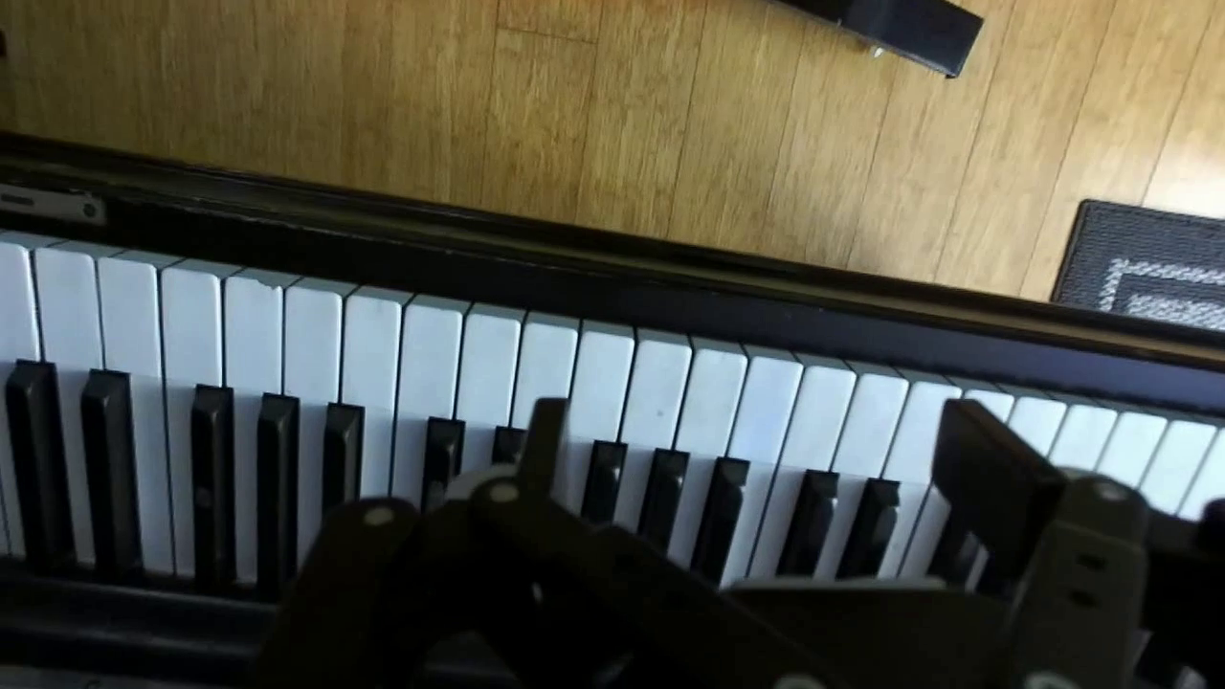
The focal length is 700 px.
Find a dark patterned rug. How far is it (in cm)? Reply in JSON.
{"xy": [1142, 269], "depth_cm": 105.5}
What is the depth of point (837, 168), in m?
0.999
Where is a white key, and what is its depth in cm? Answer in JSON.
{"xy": [432, 336], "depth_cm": 28.4}
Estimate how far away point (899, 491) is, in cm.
31.3
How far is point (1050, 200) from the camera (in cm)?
102.0
